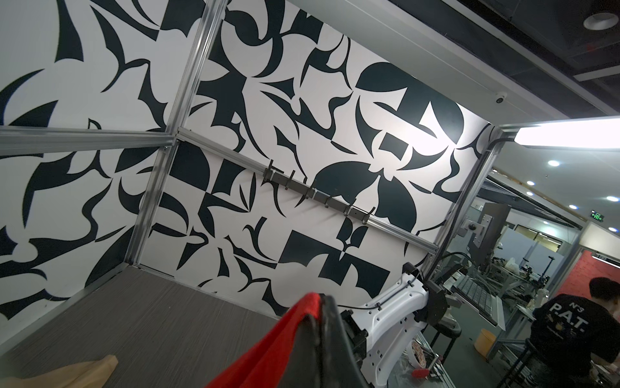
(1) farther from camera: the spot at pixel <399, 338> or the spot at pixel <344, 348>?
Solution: the spot at pixel <399, 338>
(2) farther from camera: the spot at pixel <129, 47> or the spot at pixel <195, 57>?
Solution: the spot at pixel <195, 57>
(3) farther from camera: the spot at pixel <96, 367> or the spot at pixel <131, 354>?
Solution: the spot at pixel <131, 354>
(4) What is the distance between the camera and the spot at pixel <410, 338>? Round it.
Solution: 52 centimeters
